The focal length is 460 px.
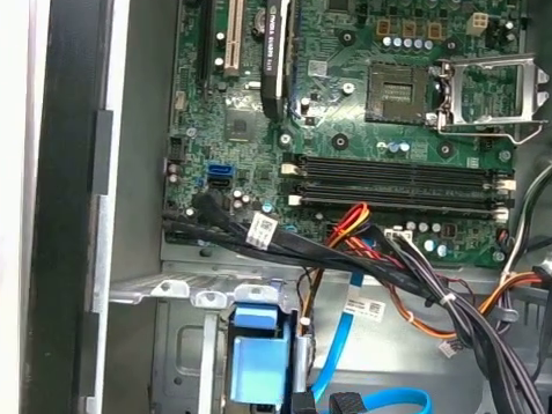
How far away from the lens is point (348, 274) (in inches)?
13.03

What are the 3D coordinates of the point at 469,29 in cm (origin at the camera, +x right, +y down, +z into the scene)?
(13.8, -12.6, 32.9)

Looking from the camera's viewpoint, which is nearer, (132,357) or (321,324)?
(132,357)

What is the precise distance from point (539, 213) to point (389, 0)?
7.47 inches

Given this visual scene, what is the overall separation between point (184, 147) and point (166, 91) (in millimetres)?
39

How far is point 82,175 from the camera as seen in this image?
0.560ft

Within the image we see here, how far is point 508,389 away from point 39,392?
0.210 m

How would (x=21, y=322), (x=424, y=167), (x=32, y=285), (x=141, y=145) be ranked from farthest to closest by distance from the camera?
(x=21, y=322)
(x=424, y=167)
(x=141, y=145)
(x=32, y=285)

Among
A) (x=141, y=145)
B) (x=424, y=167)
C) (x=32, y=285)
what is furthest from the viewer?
(x=424, y=167)

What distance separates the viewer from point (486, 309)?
0.297m

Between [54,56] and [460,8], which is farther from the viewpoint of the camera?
[460,8]

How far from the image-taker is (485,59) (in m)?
0.315

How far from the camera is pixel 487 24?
0.329 meters

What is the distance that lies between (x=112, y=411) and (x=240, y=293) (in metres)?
0.126

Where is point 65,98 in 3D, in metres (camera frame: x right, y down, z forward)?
(-0.077, -0.039, 0.172)

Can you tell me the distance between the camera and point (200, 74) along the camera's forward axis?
0.324m

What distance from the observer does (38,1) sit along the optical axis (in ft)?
1.177

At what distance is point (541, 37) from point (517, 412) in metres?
0.249

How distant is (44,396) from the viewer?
0.165 meters

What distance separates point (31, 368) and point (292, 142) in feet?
0.714

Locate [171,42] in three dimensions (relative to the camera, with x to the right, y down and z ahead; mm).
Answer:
(-73, -115, 333)

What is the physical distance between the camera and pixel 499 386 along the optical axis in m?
0.220

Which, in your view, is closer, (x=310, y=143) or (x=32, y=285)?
(x=32, y=285)
